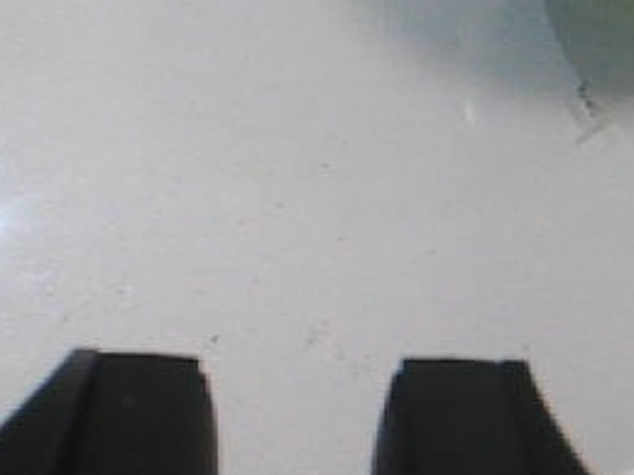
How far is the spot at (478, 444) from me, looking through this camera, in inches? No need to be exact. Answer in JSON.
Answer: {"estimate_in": 4}
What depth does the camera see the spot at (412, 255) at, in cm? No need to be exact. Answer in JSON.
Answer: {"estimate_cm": 34}
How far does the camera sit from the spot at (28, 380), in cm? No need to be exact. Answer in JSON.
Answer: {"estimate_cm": 34}
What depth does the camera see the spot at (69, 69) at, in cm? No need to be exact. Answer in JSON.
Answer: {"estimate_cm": 38}
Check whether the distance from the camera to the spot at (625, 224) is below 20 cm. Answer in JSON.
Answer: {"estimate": false}
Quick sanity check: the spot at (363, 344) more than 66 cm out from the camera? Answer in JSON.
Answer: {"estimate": false}
